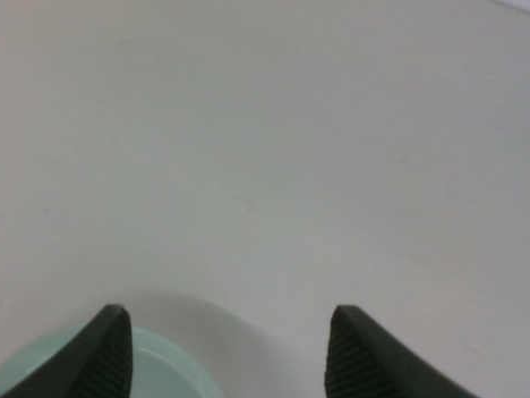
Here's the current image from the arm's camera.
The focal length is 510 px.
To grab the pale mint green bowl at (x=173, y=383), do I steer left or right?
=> Looks like left.
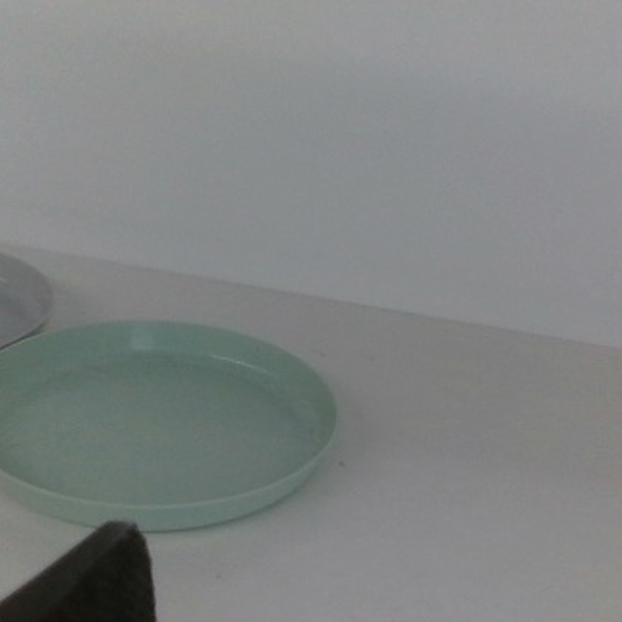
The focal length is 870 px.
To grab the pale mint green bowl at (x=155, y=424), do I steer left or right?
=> Looks like left.
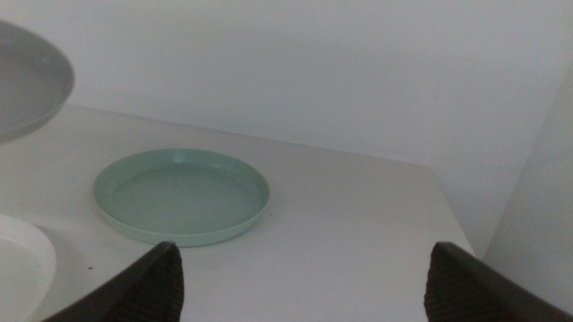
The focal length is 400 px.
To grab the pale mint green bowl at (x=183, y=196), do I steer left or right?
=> Looks like left.
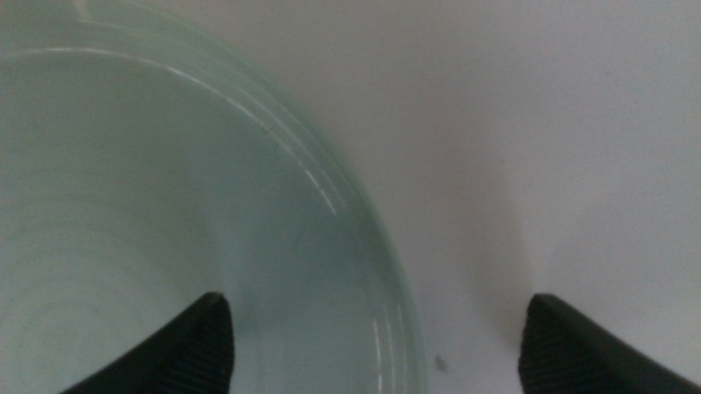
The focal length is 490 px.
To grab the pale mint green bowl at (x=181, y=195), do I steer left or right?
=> Looks like left.
